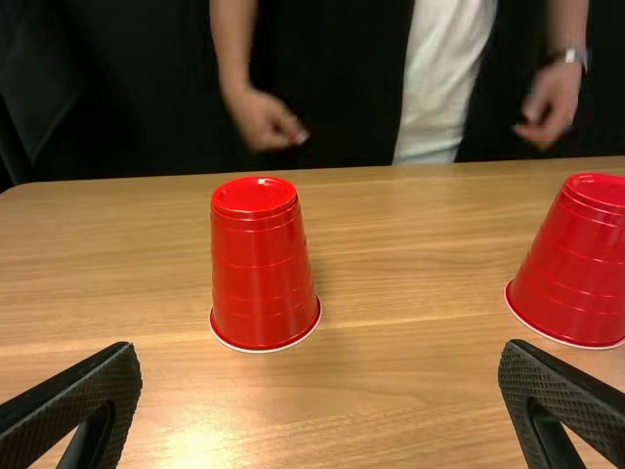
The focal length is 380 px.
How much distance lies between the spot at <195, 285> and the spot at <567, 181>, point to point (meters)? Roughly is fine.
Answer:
0.33 m
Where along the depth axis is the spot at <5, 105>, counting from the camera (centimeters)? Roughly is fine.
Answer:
57 cm
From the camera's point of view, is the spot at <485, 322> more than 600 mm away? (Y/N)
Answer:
N
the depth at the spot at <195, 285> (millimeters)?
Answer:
365 mm
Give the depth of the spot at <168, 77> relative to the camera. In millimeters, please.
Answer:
583 mm
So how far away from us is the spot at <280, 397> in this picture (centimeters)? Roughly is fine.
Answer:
26 cm
